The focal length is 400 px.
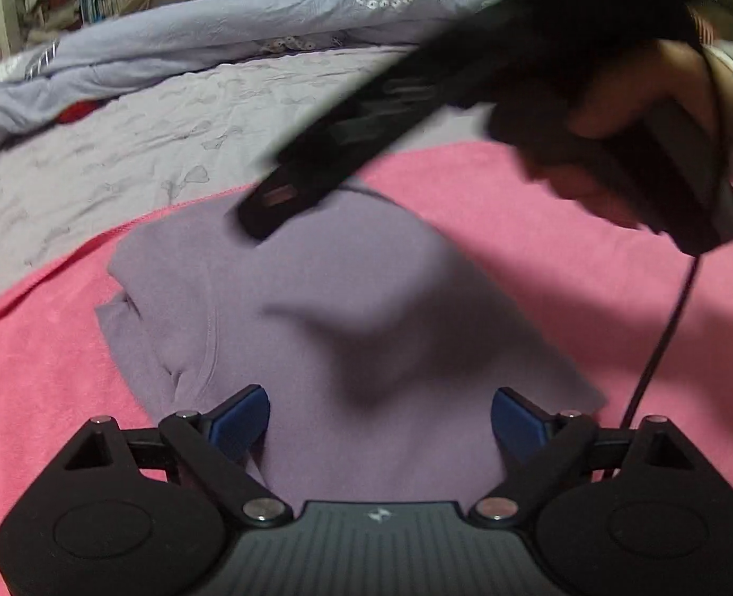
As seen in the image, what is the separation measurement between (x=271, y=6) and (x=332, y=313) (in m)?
0.762

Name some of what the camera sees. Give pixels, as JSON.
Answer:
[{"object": "folded purple garment", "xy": [327, 294]}, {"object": "pink blanket", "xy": [36, 369]}]

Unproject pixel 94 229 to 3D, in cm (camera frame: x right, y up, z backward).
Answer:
(-24.4, 6.1, -29.0)

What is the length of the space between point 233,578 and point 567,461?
6.8 cm

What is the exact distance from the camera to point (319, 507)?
2.44 inches

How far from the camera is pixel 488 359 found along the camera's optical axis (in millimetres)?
170

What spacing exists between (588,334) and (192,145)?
42.9 cm

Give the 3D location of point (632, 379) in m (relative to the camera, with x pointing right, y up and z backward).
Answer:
(0.155, -0.048, -0.190)

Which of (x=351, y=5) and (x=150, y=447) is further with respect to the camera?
(x=351, y=5)

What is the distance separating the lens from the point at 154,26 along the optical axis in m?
0.543

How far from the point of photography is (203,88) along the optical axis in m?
0.555

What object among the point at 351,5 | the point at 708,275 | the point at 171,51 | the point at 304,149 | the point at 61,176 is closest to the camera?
the point at 304,149

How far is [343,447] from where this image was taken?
5.58 inches

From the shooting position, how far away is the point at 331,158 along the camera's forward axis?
11.3 cm

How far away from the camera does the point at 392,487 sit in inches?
5.20

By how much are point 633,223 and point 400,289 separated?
116 millimetres

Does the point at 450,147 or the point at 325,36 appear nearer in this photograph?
the point at 450,147

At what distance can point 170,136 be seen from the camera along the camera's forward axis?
42.0cm
